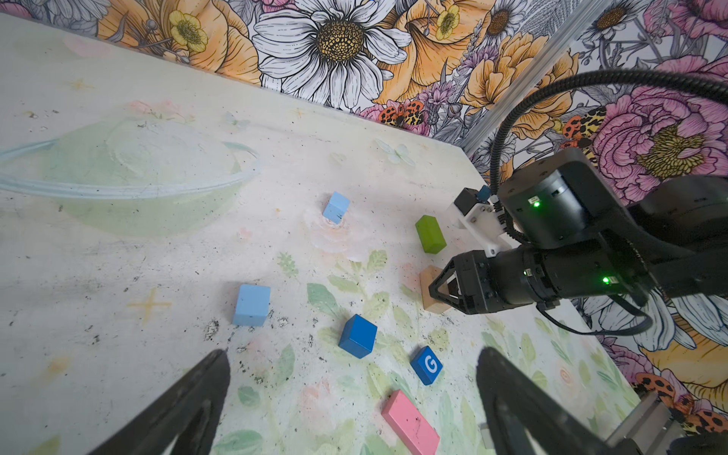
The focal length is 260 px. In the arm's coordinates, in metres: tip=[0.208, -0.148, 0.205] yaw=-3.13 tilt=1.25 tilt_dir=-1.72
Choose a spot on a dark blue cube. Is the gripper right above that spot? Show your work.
Dark blue cube: pixel (357, 336)
Spot straight below the gripper: (255, 431)
Offset right in the picture: about 0.085 m
Offset up in the picture: about 0.078 m
Picture right, in the arm's axes = (cos(yaw), sin(yaw)) = (cos(-3.13), sin(-3.13)) = (-1.000, -0.012)
Picture up, in the arm's axes = (-sin(yaw), cos(yaw)) = (0.012, -1.000)
Move = offset right * picture right + offset up * picture up = 0.085 * (-1.000, -0.012) + 0.078 * (0.012, -1.000) = (-0.084, -0.079) m
Target = tip + move = (0.208, -0.148) + (-0.084, -0.079) = (0.124, -0.227) m
Distance to move = sqrt((-0.084)^2 + (-0.079)^2) = 0.115 m
Lined up (within 0.02 m)? 0.115 >= 0.02, so no
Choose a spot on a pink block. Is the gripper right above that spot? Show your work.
Pink block: pixel (410, 425)
Spot straight below the gripper: (255, 431)
Offset right in the picture: about 0.153 m
Offset up in the picture: about 0.007 m
Picture right, in the arm's axes = (cos(yaw), sin(yaw)) = (cos(-3.13), sin(-3.13)) = (-1.000, -0.012)
Picture up, in the arm's axes = (-sin(yaw), cos(yaw)) = (0.012, -1.000)
Move = offset right * picture right + offset up * picture up = 0.153 * (-1.000, -0.012) + 0.007 * (0.012, -1.000) = (-0.153, -0.009) m
Target = tip + move = (0.208, -0.148) + (-0.153, -0.009) = (0.055, -0.157) m
Distance to move = sqrt((-0.153)^2 + (-0.009)^2) = 0.153 m
Lined up (within 0.02 m)? 0.153 >= 0.02, so no
